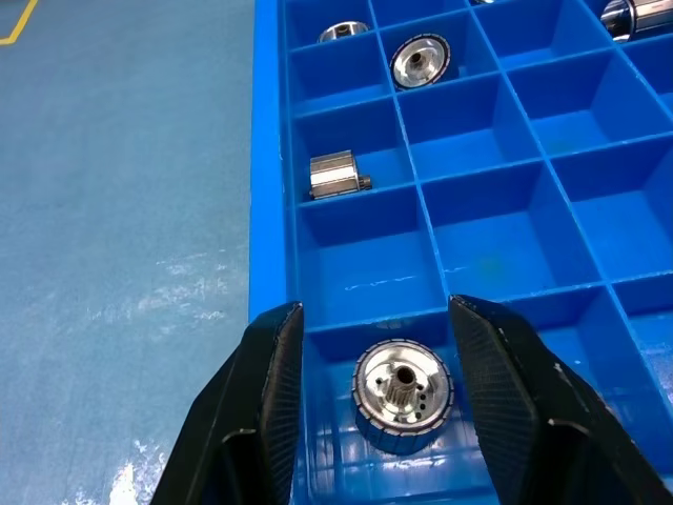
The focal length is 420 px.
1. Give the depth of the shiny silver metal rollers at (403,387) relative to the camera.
I'd say 14cm.
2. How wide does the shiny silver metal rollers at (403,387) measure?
Probably around 3cm.
